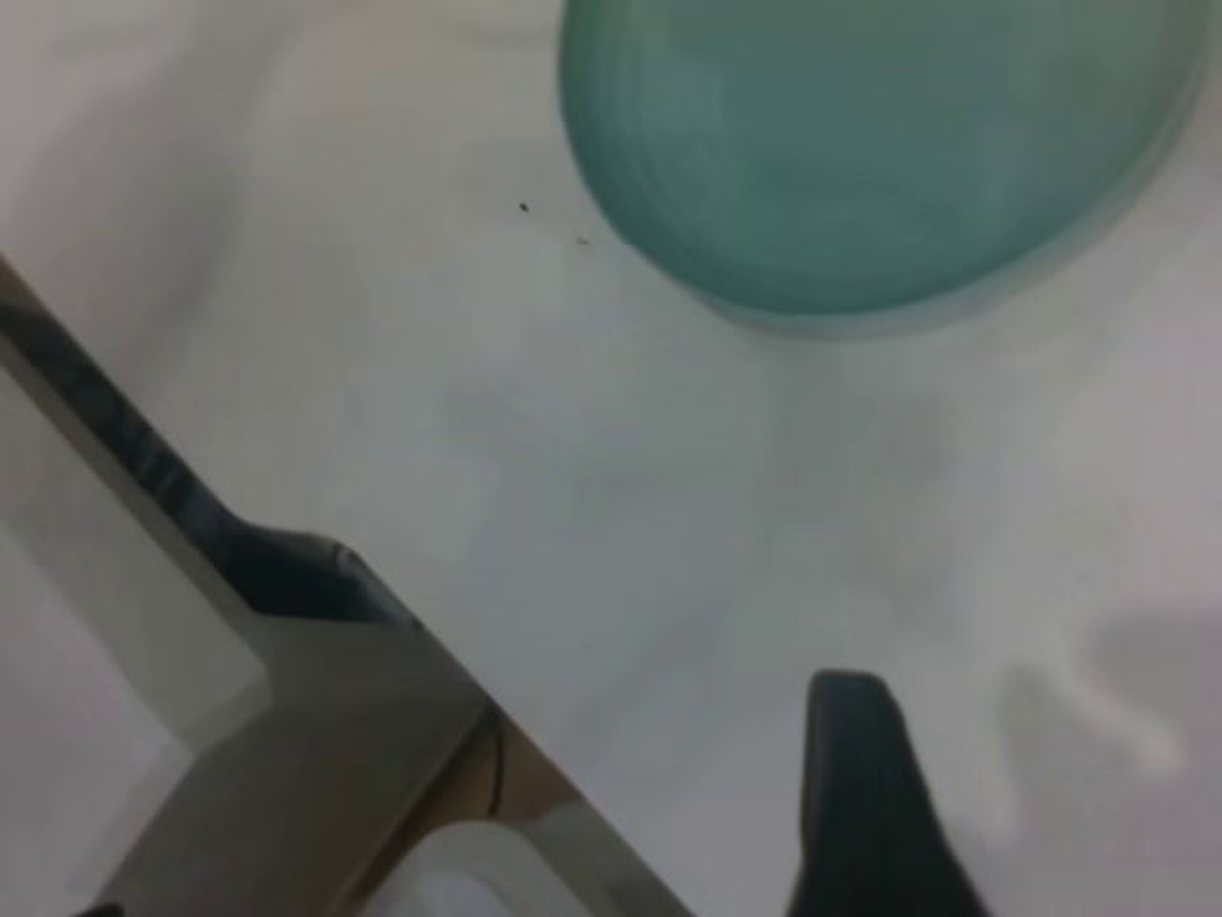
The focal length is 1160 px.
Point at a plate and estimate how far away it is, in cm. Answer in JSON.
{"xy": [879, 155], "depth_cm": 36.8}
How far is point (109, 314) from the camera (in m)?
0.50
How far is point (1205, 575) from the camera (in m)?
0.31
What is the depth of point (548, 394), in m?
0.40
